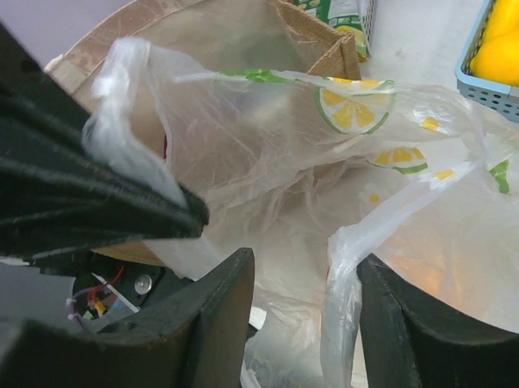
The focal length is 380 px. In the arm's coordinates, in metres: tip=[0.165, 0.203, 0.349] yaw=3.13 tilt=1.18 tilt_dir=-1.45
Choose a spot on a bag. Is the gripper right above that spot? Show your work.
Bag: at (340, 288)
Spot straight below the gripper: (391, 300)
Gap right in the picture ≈ 0.016 m, ignoring height (the point only appears left of the landing spot because of the viewpoint)
Gap up in the picture ≈ -0.014 m, ignoring height (the point only appears above the landing spot because of the viewpoint)
Picture right, in the arm's axes = (cos(yaw), sin(yaw)) = (cos(3.13), sin(3.13)) = (-1.000, 0.012)
Picture up, in the arm's axes = (-sin(yaw), cos(yaw)) = (-0.012, -1.000)
Move = gap right × picture right + gap up × picture up = 0.016 × (-1.000, 0.012) + (-0.014) × (-0.012, -1.000) = (-0.016, 0.014) m
Target = tip + move = (0.165, 0.203) + (-0.016, 0.014) = (0.149, 0.217) m
Length of the move = √((-0.016)² + 0.014²) = 0.021 m
Lined up (within 0.02 m)? 0.021 ≥ 0.02, so no
